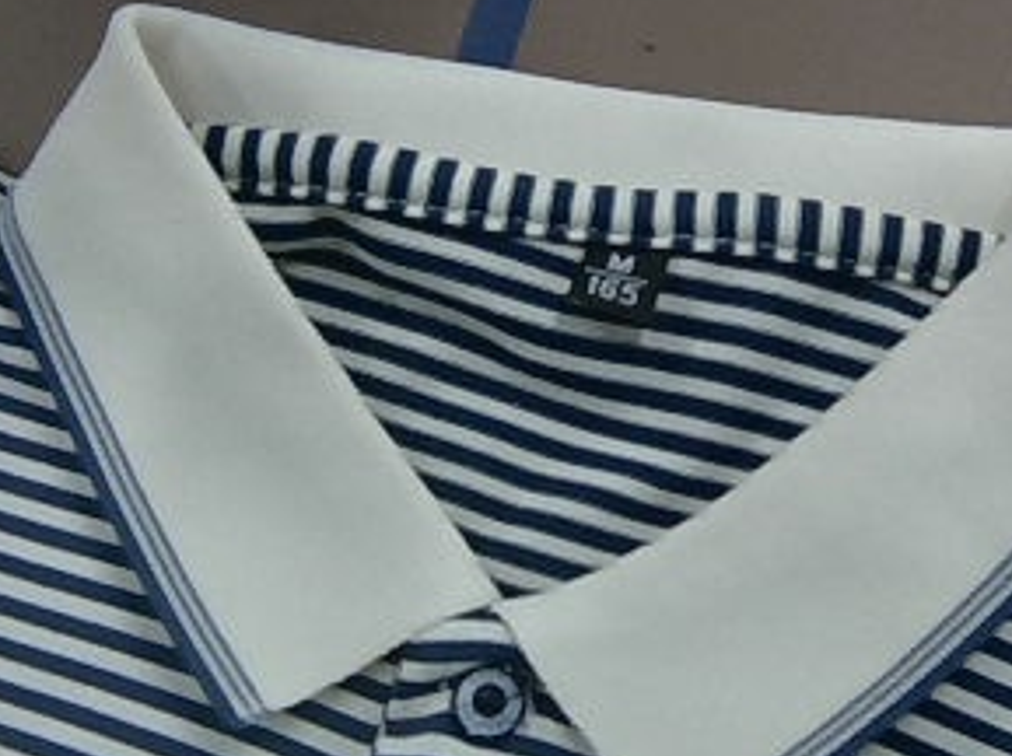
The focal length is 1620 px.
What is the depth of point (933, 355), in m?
0.25
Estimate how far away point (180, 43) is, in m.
0.27
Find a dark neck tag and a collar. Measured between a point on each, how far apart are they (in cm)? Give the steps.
Dark neck tag: at (621, 278), depth ≈ 26.2 cm
Collar: at (737, 652), depth ≈ 24.3 cm
Gap across the image ≈ 6.0 cm
Depth gap = 26.2 − 24.3 = 1.9 cm
Distance = √(gap across the image² + depth gap²) = √(6.0² + 1.9²) = 6.3 cm
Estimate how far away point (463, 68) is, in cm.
27.3
